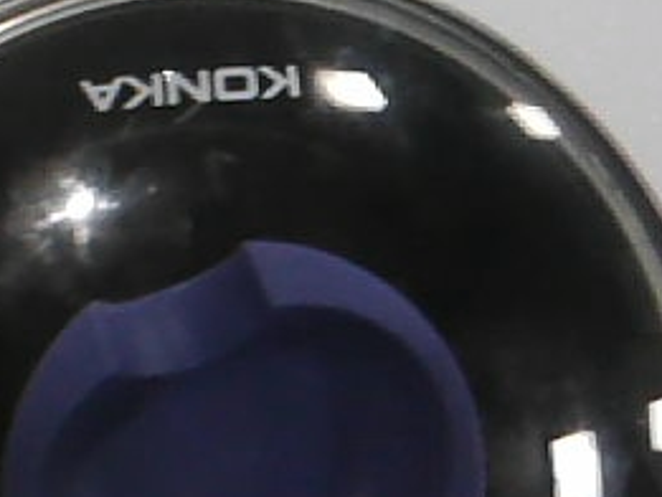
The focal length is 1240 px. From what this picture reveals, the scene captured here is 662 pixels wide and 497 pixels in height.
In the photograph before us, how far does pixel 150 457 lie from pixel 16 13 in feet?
0.287

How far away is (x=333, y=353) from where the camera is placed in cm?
15.9

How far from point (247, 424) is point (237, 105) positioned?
61 millimetres

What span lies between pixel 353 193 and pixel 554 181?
35mm

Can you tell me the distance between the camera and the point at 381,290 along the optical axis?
16.2 centimetres

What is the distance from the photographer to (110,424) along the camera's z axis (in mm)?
154

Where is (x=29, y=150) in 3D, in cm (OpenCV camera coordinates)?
(-4.8, -1.6, 19.6)

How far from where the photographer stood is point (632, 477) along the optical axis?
0.358ft

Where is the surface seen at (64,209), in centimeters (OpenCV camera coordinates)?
(-4.2, -0.6, 19.3)

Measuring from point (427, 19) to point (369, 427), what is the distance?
0.082 metres

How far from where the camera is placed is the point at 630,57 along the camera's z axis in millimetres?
316

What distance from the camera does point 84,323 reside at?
0.508ft

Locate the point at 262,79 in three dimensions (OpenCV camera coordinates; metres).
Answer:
(-0.011, -0.027, 0.201)

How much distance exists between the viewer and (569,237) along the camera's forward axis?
208 millimetres

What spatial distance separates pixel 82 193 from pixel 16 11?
0.036 m

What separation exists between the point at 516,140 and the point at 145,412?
84 mm

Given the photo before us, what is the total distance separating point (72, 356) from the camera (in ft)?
0.502

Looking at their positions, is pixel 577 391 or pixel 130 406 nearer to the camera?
pixel 130 406

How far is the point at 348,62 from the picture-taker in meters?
0.204

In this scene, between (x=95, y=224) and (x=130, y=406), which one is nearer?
(x=130, y=406)
